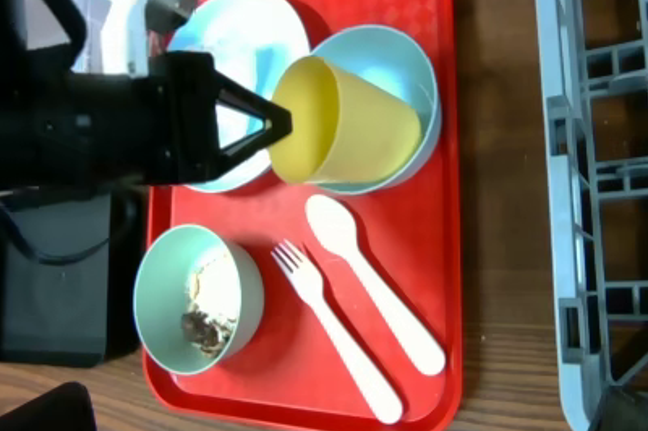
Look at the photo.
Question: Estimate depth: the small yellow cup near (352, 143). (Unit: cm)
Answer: roughly 30.8 centimeters

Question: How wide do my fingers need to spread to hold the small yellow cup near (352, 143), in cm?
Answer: roughly 8.2 centimeters

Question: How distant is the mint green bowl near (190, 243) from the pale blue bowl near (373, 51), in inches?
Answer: roughly 8.6 inches

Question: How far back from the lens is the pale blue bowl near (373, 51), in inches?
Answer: roughly 14.9 inches

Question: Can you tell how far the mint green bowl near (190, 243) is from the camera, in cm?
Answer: roughly 44.4 centimeters

